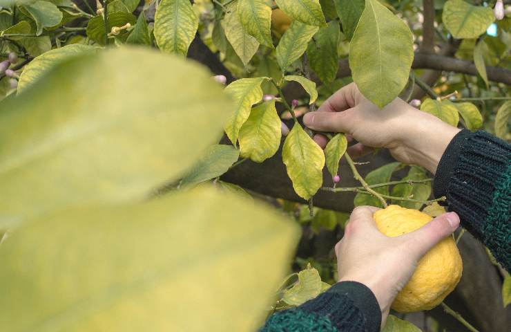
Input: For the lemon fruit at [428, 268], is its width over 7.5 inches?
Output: nope
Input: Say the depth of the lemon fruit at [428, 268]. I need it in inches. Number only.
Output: 35.7
